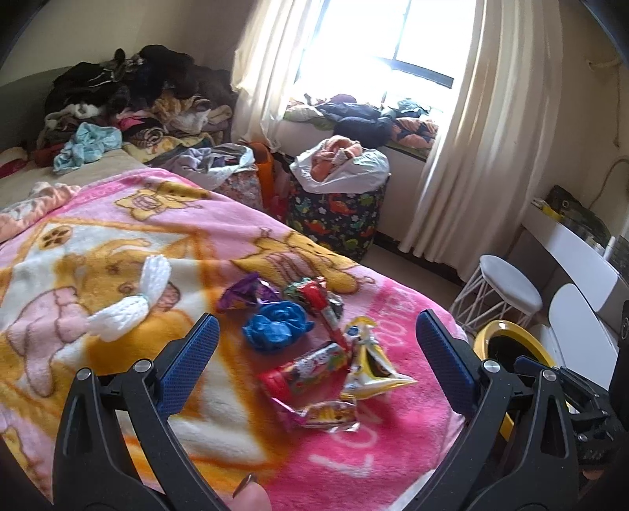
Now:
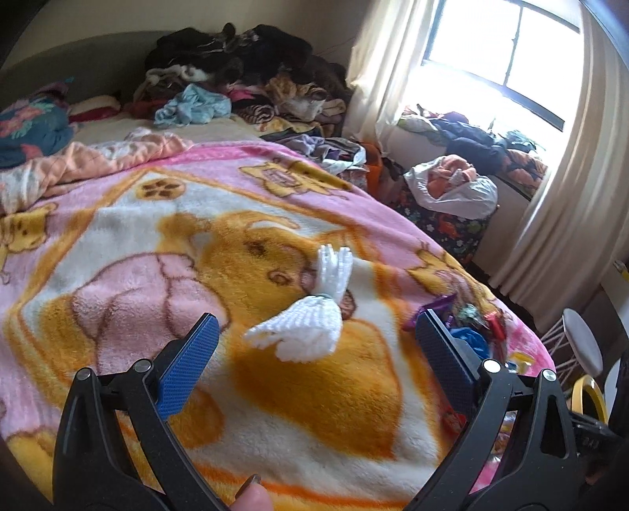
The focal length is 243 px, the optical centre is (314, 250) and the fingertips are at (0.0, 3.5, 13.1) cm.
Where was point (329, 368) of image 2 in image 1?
[142, 347]
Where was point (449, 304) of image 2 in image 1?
[254, 283]
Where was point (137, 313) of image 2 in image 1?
[41, 331]
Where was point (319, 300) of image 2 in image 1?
[128, 298]
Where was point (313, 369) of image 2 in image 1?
[132, 348]
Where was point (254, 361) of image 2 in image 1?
[100, 346]
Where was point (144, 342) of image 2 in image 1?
[48, 349]
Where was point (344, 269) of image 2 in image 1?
[157, 271]
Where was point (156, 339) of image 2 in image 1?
[54, 345]
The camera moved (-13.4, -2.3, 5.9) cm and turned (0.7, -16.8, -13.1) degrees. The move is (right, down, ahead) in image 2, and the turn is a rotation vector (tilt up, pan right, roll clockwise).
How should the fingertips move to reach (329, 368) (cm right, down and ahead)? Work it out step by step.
Match in image 1: (142, 347)
Lens distortion: too large to triangulate
Depth by eye ≈ 15.9 cm
Right of the camera ≈ 1.1 cm
Down from the camera ≈ 8.5 cm
From the fingertips = (right, down, depth) - fingertips = (1.1, 8.5, 15.9) - (0.0, 3.5, 13.1) = (1.1, 5.0, 2.8) cm
Between the fingers? no
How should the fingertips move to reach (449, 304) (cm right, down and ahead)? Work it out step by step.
Match in image 1: (254, 283)
Lens distortion: too large to triangulate
Depth by eye ≈ 21.7 cm
Right of the camera ≈ 13.9 cm
Down from the camera ≈ 5.5 cm
From the fingertips = (right, down, depth) - fingertips = (13.9, 5.5, 21.7) - (0.0, 3.5, 13.1) = (13.9, 2.0, 8.6) cm
Between the fingers? no
